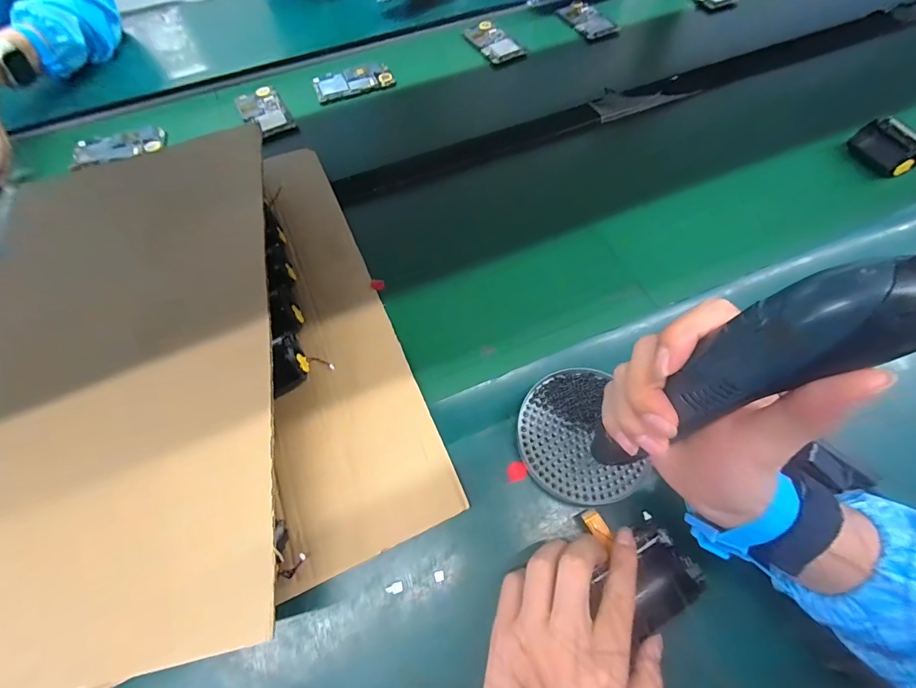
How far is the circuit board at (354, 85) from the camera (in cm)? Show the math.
Edge pixels: (315, 93), (392, 73)
True size: about 12.8 cm
Apparent size = sqrt((392 - 315)^2 + (93 - 73)^2) = 80 px
Focal length: about 400 px
Distance from the camera = focal length * true size / apparent size = 400 * 12.8 / 80 = 64.0 cm
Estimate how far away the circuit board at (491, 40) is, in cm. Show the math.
Edge pixels: (478, 23), (515, 60)
True size: about 9.0 cm
Apparent size = sqrt((515 - 478)^2 + (60 - 23)^2) = 52 px
Distance from the camera = focal length * true size / apparent size = 400 * 9.0 / 52 = 69.2 cm
